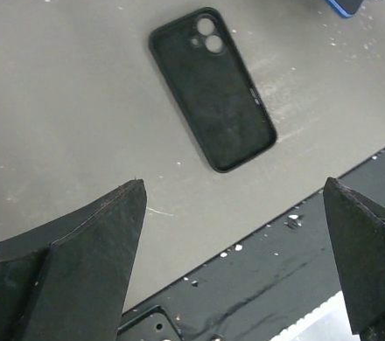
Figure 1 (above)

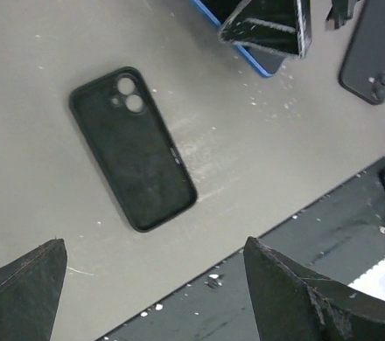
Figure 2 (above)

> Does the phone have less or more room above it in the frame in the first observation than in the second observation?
less
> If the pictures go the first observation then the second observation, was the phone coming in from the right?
yes
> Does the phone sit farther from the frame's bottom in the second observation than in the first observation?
no
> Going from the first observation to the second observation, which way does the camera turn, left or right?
right
